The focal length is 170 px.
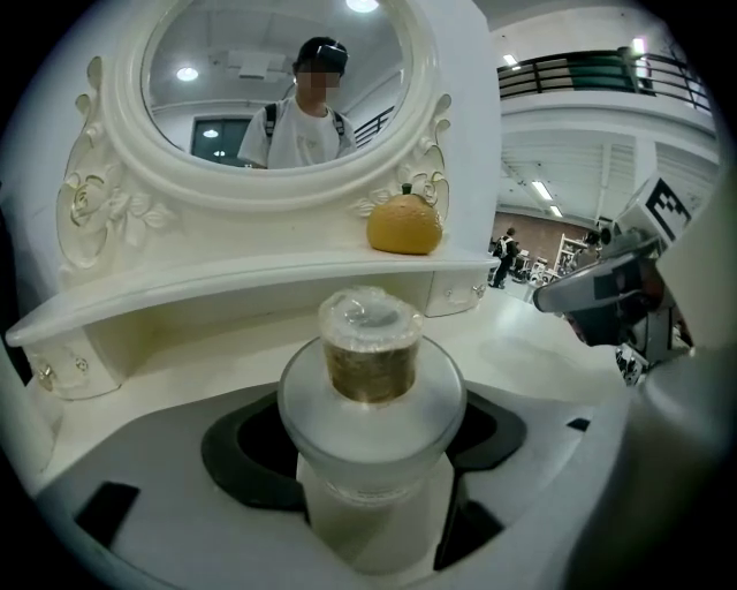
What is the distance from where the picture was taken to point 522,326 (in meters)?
0.245

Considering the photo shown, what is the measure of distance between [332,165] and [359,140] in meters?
0.082

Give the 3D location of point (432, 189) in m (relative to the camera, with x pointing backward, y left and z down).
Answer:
(-0.270, -0.110, -0.185)

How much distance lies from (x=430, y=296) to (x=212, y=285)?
0.777ft

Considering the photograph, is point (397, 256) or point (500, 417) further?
point (397, 256)

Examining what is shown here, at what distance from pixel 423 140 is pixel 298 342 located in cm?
36.7

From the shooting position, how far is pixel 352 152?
20.1 cm

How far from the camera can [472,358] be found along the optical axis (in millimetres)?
176

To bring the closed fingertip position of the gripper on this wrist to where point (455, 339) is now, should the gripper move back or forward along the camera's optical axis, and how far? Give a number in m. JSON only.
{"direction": "forward", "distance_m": 0.099}

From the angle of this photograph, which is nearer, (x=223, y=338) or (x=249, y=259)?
(x=249, y=259)

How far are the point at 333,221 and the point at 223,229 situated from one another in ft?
0.459

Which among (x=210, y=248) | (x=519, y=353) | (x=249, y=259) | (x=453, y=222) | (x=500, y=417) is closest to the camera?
(x=500, y=417)

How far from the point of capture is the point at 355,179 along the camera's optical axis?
0.209m

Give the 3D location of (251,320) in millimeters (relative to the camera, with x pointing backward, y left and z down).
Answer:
(-202, 156, 35)

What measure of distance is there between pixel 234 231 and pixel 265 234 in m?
0.038

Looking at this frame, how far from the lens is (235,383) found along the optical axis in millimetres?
120

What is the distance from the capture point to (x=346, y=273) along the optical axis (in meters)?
0.144

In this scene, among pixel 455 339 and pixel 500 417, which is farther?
pixel 455 339

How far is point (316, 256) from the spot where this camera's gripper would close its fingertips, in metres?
0.118

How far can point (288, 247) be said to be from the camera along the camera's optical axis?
209 millimetres

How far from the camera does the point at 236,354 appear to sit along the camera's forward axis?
149mm

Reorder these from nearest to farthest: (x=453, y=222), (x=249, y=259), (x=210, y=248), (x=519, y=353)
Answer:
(x=249, y=259) → (x=210, y=248) → (x=519, y=353) → (x=453, y=222)

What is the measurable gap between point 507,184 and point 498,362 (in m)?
5.477

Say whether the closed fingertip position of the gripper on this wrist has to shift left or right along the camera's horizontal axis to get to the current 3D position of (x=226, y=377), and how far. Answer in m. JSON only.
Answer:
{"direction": "left", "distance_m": 0.139}

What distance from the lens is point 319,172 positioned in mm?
185

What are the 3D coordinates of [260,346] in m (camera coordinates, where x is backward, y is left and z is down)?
(-0.167, 0.118, 0.056)

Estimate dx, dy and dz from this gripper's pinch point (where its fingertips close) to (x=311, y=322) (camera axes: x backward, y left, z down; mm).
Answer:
(-109, 84, -17)
